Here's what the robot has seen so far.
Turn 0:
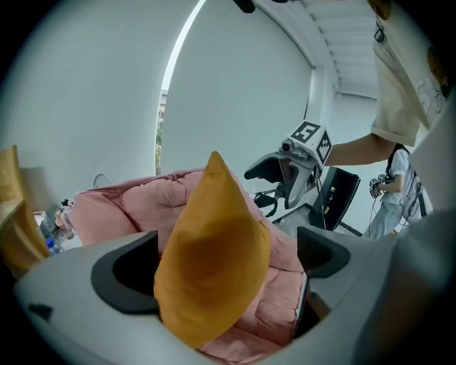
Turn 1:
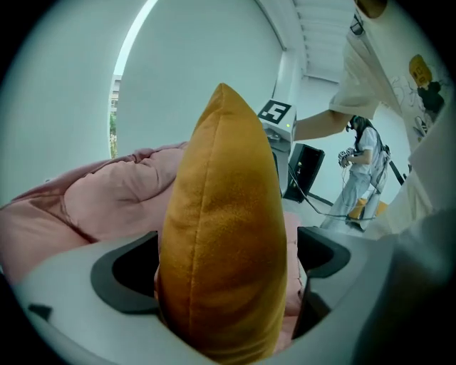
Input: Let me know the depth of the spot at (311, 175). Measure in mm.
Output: 1753
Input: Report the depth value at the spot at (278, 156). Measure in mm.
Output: 172
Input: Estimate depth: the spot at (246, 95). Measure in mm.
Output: 932
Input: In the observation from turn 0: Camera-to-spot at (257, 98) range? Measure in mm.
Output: 782
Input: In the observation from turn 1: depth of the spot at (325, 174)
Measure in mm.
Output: 2089
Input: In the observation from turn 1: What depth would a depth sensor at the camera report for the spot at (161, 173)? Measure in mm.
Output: 244
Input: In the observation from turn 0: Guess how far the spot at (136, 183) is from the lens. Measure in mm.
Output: 259
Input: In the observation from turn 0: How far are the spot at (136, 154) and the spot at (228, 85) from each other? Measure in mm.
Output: 774
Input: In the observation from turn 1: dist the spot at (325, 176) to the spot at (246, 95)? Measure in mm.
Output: 2598
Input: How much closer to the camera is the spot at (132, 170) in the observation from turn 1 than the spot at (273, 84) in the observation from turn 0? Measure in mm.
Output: 630
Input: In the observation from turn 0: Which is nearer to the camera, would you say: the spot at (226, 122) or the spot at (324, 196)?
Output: spot at (226, 122)
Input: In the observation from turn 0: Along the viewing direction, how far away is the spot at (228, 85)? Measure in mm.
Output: 612
